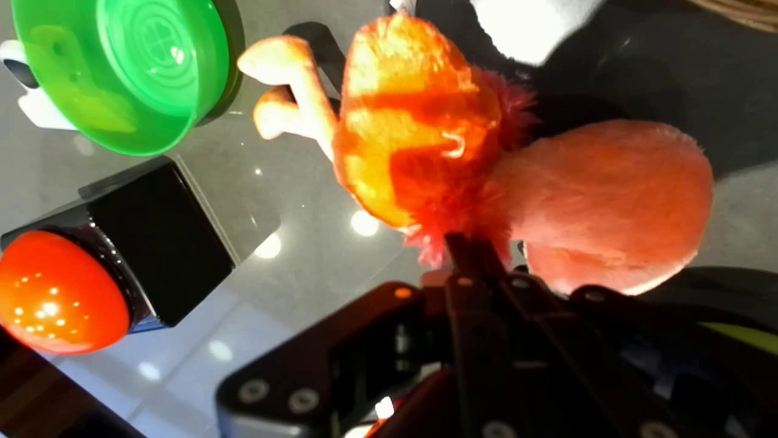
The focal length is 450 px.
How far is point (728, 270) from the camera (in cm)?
24.4
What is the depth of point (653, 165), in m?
0.162
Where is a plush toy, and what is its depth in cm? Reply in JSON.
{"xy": [595, 193], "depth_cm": 16.1}
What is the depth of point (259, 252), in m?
0.342
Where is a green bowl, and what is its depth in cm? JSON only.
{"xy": [128, 56], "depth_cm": 28.9}
